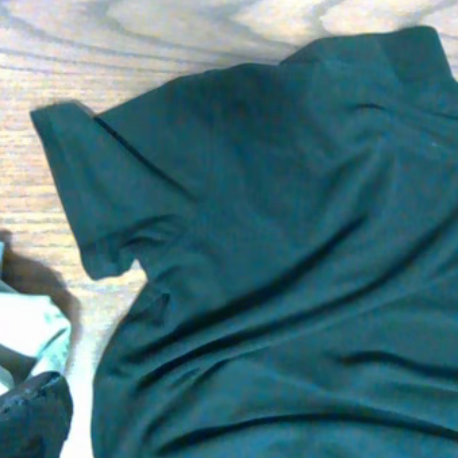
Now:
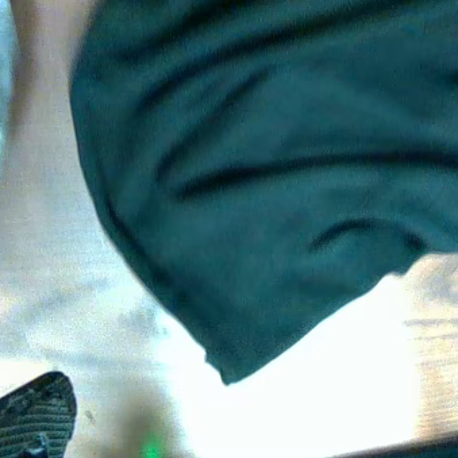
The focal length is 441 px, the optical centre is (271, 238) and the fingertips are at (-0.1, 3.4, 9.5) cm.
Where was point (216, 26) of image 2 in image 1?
[192, 337]
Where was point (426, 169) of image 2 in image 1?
[339, 424]
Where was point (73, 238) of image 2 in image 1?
out of view
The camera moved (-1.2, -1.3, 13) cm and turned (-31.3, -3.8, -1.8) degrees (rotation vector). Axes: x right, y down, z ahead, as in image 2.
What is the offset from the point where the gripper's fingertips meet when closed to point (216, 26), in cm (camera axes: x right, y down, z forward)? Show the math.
Match in image 1: (192, 337)
Lens distortion: small
Corrected for the turn = (192, 337) rotated by (31.3, 3.8, 1.8) degrees = (221, 87)
Parallax in y = 87 − 26 = 61 px
Pixels from centre = 87 − 238 = -151 px
Depth = (focal length × move down − pixels from centre × move ahead) / parallax = (441 × (-1.3) − (-151) × 13) / 61 = (-573.3 − (-1963)) / 61 = 1389.7 / 61 = 22.8 cm
Right of the camera ≈ -2.9 cm
Down from the camera ≈ -11.1 cm
From the fingertips = (right, down, depth) − fingertips = (-2.9, -11.1, 22.8) − (-0.1, 3.4, 9.5) = (-2.8, -14.5, 13.3) cm
Between the fingers? no
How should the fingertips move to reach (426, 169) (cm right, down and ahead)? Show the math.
Match in image 1: (339, 424)
Lens distortion: small
Corrected for the turn = (339, 424) rotated by (31.3, 3.8, 1.8) degrees = (362, 176)
Parallax in x = 362 − 426 = -64 px
Pixels from centre = 362 − 271 = 91 px
Depth = (focal length × move right − pixels from centre × move ahead) / parallax = (441 × (-1.2) − 91 × 13) / (-64) = (-529.2 − 1183) / (-64) = -1712.2 / (-64) = 26.8 cm
Right of the camera = (x − centre x) × depth / focal length = (426 − 271) × 26.8 / 441 = 9.4 cm
Down from the camera = (y − centre y) × depth / focal length = (169 − 238) × 26.8 / 441 = -4.2 cm
From the fingertips = (right, down, depth) − fingertips = (9.4, -4.2, 26.8) − (-0.1, 3.4, 9.5) = (9.5, -7.6, 17.3) cm
Between the fingers? no
